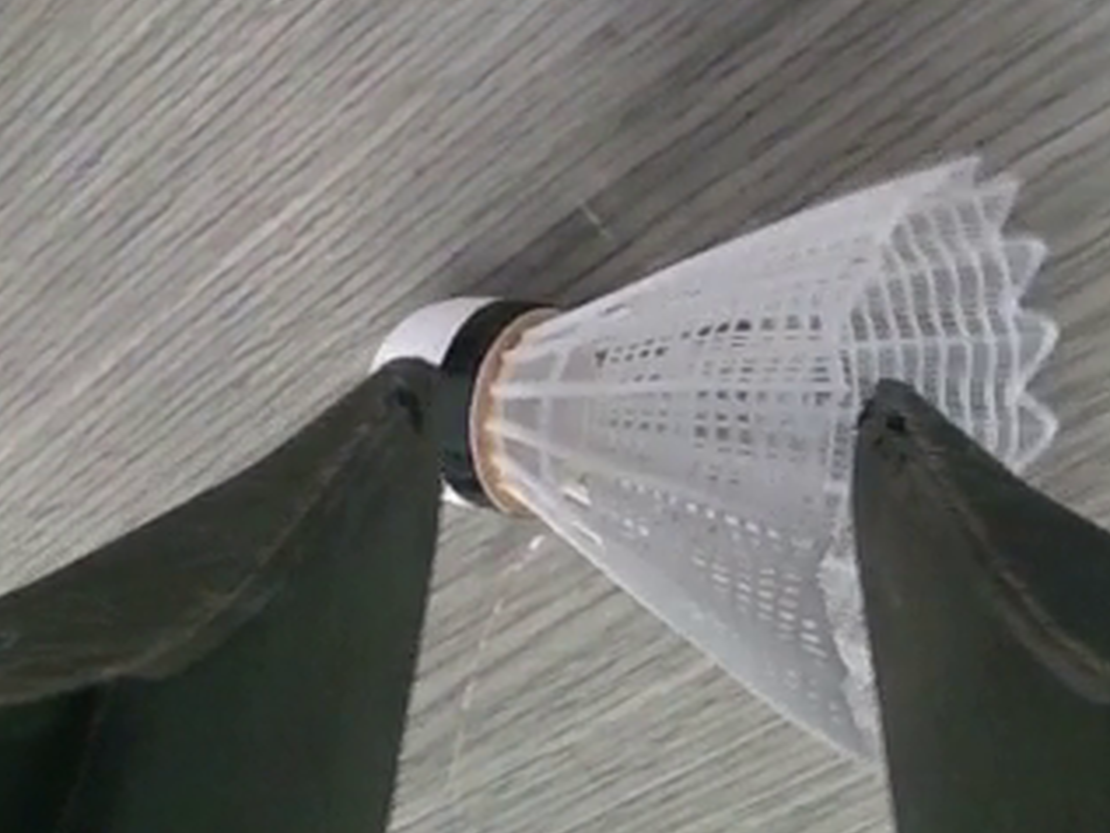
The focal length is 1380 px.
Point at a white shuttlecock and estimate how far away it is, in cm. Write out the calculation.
Location: (674, 421)
Opposite edges: (612, 575), (866, 189)
Apparent span = sqrt((866 - 612)^2 + (575 - 189)^2) = 462 px
Physical span: about 5.2 cm
Distance = focal length * physical span / apparent span = 1380 * 5.2 / 462 = 15.5 cm
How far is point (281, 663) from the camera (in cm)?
8.6
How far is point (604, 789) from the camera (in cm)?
20.6
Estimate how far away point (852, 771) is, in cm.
19.3
